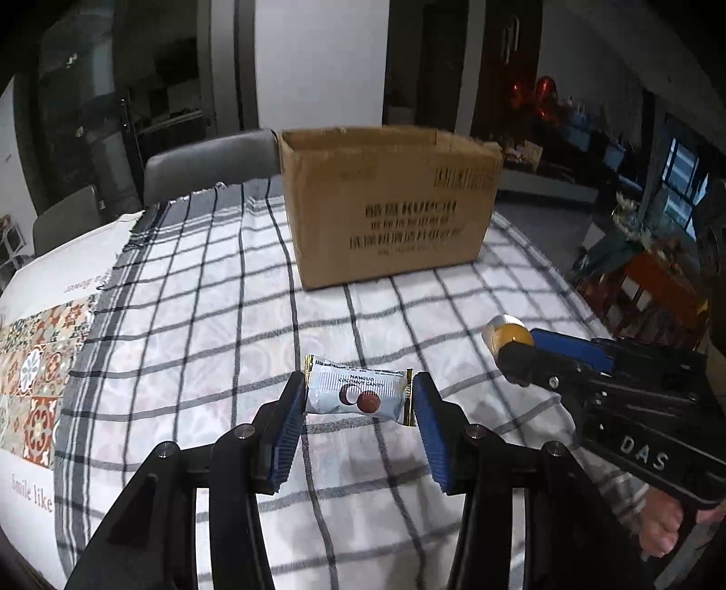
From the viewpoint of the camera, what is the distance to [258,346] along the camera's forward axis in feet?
0.85

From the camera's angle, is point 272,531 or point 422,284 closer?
point 272,531

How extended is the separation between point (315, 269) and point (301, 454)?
181 millimetres

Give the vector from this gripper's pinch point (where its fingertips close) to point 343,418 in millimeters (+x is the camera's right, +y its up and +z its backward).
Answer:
(-13, -55, -85)

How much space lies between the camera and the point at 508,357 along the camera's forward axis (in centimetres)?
13.0

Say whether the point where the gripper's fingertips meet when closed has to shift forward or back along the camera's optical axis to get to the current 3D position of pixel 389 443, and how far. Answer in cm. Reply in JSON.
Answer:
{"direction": "forward", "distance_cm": 7.2}

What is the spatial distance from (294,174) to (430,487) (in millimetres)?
274

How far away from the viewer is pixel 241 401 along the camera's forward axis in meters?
0.22

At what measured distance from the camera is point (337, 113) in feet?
3.58

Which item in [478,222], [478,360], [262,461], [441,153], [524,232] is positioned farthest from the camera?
[524,232]

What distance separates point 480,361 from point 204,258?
0.38m

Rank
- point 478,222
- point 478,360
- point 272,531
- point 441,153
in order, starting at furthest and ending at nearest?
1. point 478,222
2. point 478,360
3. point 441,153
4. point 272,531

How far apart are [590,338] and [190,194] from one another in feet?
2.56

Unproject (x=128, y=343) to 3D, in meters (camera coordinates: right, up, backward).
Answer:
(-0.278, -0.041, -0.248)

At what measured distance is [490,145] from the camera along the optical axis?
6.114ft

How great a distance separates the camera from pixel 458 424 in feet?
0.27

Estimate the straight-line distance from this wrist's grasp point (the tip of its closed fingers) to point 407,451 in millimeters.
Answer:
109

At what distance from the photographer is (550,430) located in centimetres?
20.1

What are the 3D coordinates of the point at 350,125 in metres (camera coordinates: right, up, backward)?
(-0.045, 0.895, -1.154)

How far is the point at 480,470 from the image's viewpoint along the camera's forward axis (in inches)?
2.41

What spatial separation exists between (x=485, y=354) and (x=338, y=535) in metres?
0.22

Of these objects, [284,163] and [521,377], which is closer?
[521,377]

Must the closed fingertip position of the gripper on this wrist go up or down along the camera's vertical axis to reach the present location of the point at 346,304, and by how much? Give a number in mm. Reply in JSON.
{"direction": "up", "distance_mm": 39}

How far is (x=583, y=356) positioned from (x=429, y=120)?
11.015 ft

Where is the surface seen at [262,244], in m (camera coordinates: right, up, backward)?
(-0.140, 0.093, -0.377)

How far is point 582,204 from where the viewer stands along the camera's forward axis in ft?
7.85

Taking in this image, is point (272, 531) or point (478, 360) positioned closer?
point (272, 531)
